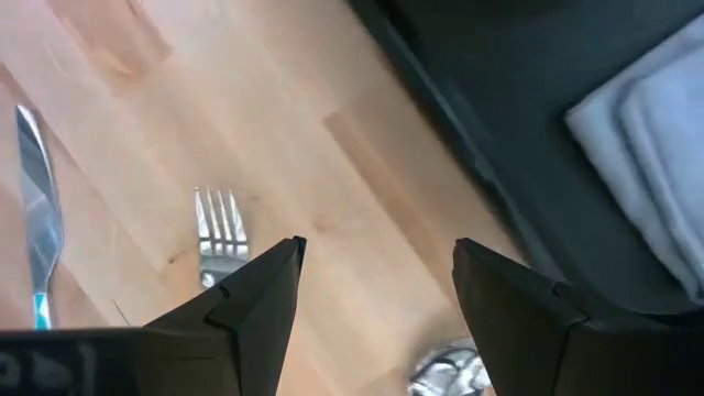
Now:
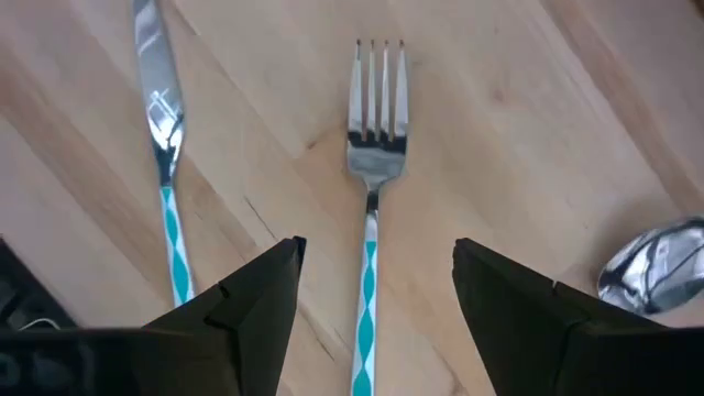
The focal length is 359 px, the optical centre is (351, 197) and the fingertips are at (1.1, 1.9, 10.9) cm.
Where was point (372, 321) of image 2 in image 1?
out of view
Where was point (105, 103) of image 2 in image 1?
out of view
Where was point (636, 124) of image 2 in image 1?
[427, 255]
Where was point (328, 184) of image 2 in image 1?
[185, 293]
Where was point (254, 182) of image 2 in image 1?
[122, 289]
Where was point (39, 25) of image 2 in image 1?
out of view
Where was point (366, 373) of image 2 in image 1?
out of view
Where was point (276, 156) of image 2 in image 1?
[143, 269]
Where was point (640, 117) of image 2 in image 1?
[429, 250]
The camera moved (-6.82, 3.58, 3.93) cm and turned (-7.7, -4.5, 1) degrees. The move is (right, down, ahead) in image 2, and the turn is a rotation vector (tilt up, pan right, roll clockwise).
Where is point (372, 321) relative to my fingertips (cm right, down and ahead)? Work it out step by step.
Match in image 1: out of view, so can't triangulate
Depth ~ 19.1 cm
Right of the camera = (x - centre x) * depth / focal length = (372 - 351) * 19.1 / 359 = 1.1 cm
Down from the camera = (y - centre y) * depth / focal length = (321 - 197) * 19.1 / 359 = 6.6 cm
Offset = (right, down, depth) - fingertips = (1.1, 6.6, 19.1) - (1.1, 1.9, 10.9) = (0.0, 4.7, 8.2) cm
Between the fingers? no
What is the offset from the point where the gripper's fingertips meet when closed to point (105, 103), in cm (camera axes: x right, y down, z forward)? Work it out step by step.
Match in image 1: out of view, so can't triangulate
Depth ~ 19.2 cm
Right of the camera ~ -13.3 cm
Down from the camera ~ -5.1 cm
Offset = (right, down, depth) - fingertips = (-13.3, -5.1, 19.2) - (1.1, 1.9, 10.9) = (-14.4, -7.0, 8.3) cm
Between the fingers? no
